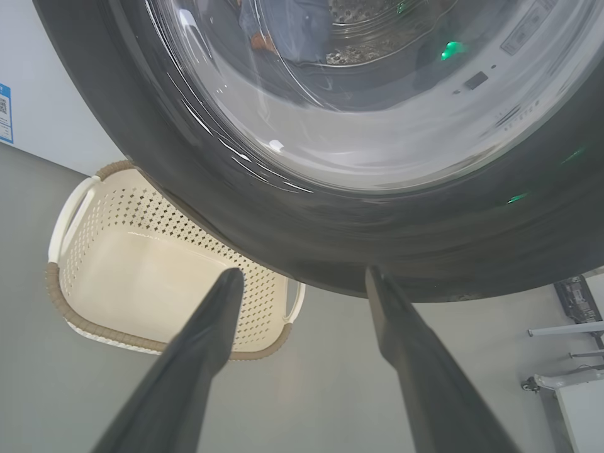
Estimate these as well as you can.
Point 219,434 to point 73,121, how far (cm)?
45.8 cm
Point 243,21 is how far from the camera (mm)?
323 mm
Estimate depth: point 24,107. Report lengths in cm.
35.7 cm
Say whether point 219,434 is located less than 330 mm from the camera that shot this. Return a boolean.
false
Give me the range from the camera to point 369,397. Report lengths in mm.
628 mm
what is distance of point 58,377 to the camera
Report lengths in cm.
36.4 cm
